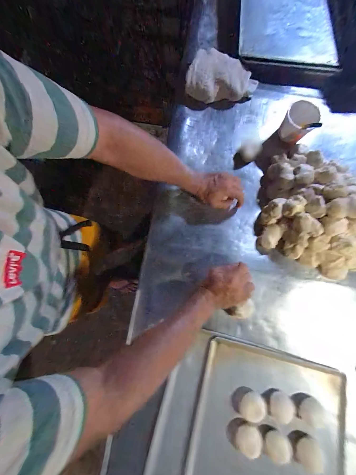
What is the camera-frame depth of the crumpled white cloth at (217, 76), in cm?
59.5
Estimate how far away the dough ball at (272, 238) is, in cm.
51.1
